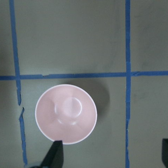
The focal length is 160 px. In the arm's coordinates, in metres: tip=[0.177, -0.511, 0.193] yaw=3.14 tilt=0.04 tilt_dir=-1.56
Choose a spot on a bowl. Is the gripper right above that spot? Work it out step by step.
Bowl: at (66, 113)
Spot straight below the gripper: (105, 104)
Offset right in the image ≈ -0.088 m
Offset up in the image ≈ -0.019 m
Image right, in the arm's axes = (cos(yaw), sin(yaw)) = (cos(3.14), sin(3.14)) = (-1.000, 0.002)
Image up, in the arm's axes = (-sin(yaw), cos(yaw)) = (-0.002, -1.000)
Move = offset right · image right + offset up · image up = -0.088 · (-1.000, 0.002) + (-0.019) · (-0.002, -1.000) = (0.088, 0.019) m
New position = tip + move = (0.177, -0.511) + (0.088, 0.019) = (0.265, -0.492) m
Distance to move = √(0.088² + 0.019²) = 0.090 m
Lined up (within 0.02 m)? 0.090 ≥ 0.02, so no
